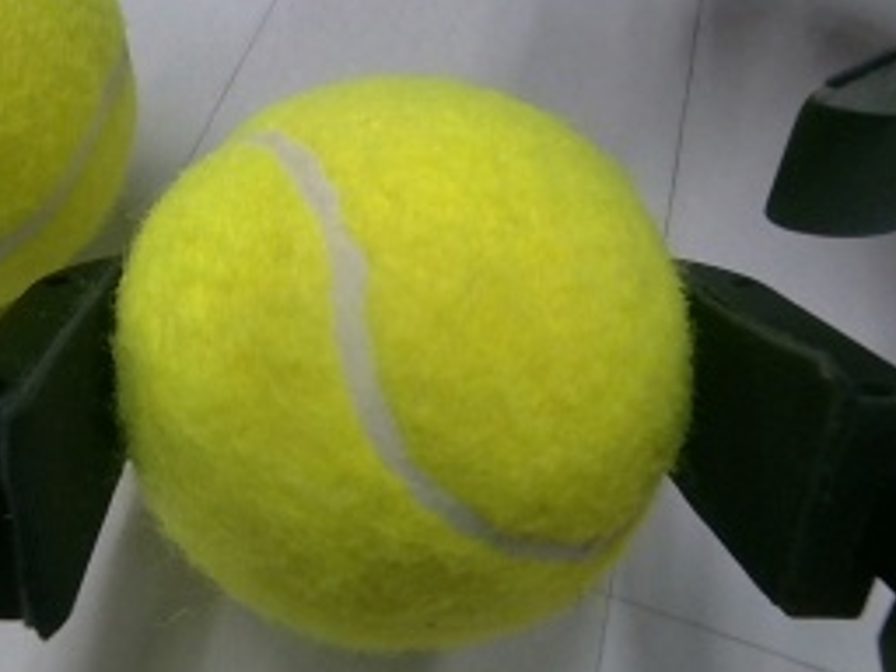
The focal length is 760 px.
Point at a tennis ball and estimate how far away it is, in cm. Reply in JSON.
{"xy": [404, 337], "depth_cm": 6.0}
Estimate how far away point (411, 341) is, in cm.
6.0
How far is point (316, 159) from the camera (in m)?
0.07
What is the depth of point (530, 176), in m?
0.07
